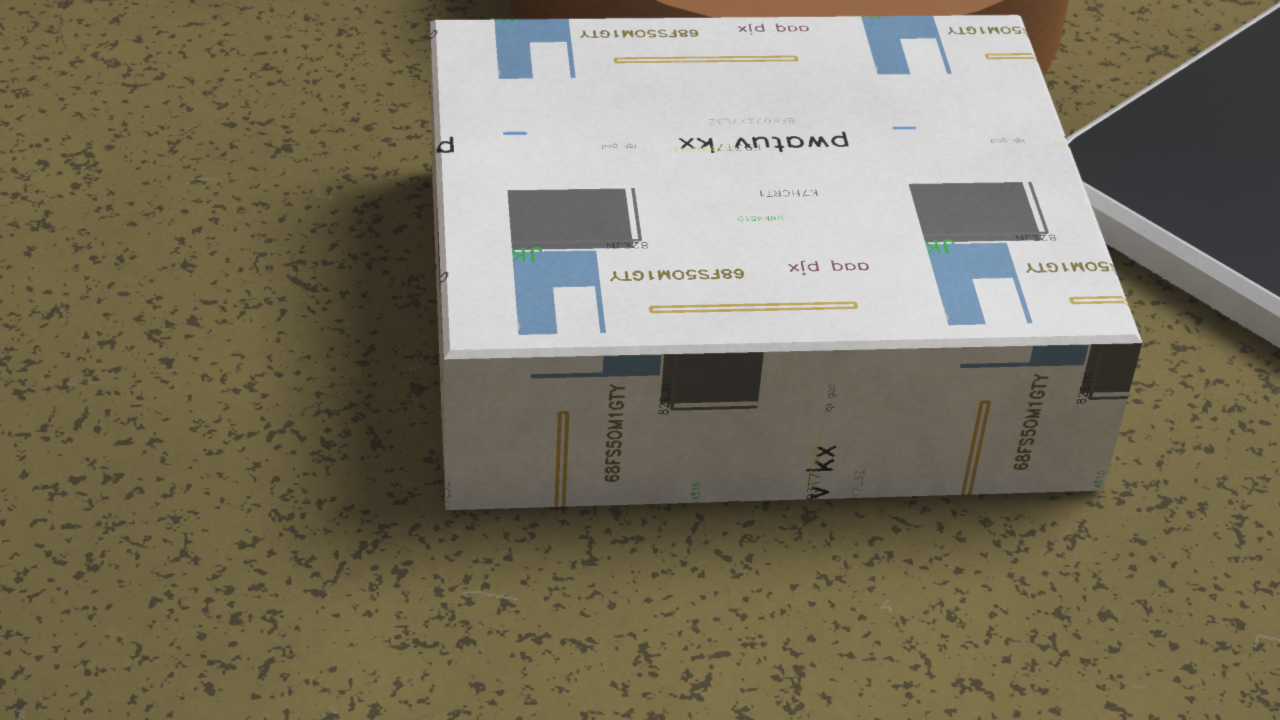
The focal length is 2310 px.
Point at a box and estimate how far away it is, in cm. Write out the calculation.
Position in the image: (764, 264)
Edge pixels: (436, 265), (1105, 245)
Span in pixels = sqrt((1105 - 436)^2 + (265 - 245)^2) = 669 px
Real span ≈ 8.9 cm
Distance from the camera = focal length * real span / span in pixels = 2310 * 8.9 / 669 = 30.7 cm
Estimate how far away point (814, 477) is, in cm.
30.7
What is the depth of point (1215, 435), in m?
0.324
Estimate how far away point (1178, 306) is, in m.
0.345
